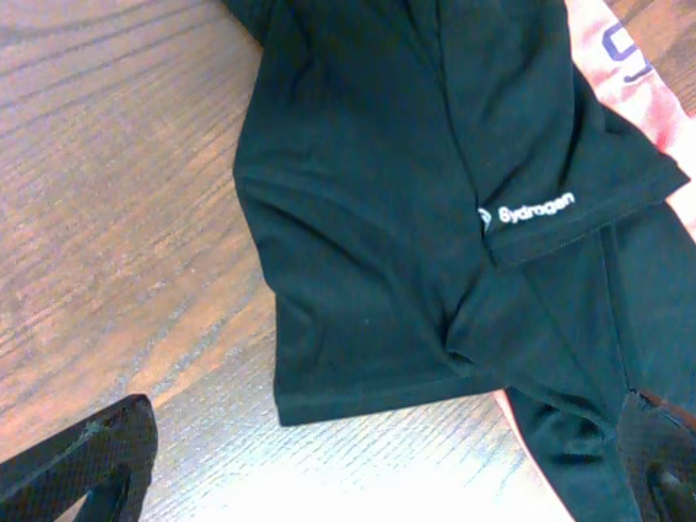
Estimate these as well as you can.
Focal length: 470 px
the small white logo located at (535, 209) lateral offset ... right 0.097 m
the small white logo located at (535, 209) depth from viewpoint ... 0.303 m
